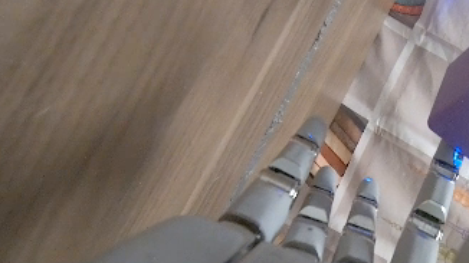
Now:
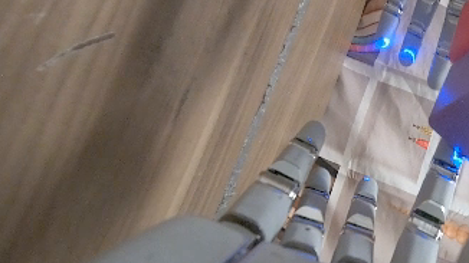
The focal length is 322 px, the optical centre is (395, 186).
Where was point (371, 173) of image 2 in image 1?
[398, 133]
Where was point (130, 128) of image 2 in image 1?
[224, 31]
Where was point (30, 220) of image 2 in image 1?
[150, 90]
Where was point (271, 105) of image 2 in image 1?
[322, 45]
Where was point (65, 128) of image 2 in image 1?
[185, 16]
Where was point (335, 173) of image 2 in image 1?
[364, 127]
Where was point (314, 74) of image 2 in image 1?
[360, 24]
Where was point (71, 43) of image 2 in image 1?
out of view
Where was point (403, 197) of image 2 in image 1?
[425, 160]
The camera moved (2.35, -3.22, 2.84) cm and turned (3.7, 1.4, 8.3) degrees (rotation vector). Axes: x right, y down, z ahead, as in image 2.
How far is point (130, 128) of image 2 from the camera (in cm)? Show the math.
In image 1: (224, 31)
Lens distortion: small, but non-square pixels can throw off triangulation
Estimated depth ~ 18.5 cm
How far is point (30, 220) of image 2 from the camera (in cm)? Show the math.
In image 1: (150, 90)
Lens distortion: small, but non-square pixels can throw off triangulation
Estimated depth ~ 14.8 cm
